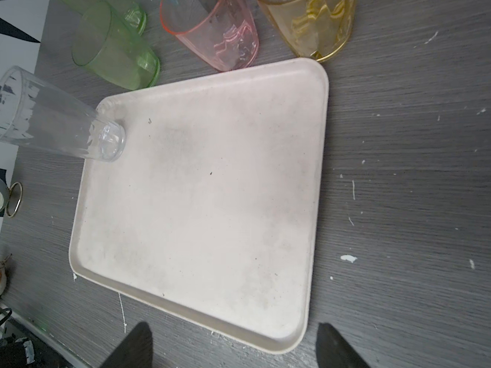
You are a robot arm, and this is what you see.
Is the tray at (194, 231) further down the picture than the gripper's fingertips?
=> no
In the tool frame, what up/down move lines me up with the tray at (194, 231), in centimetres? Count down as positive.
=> 8.6
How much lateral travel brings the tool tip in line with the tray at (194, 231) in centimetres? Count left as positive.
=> 5.6
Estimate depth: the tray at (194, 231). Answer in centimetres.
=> 30.0
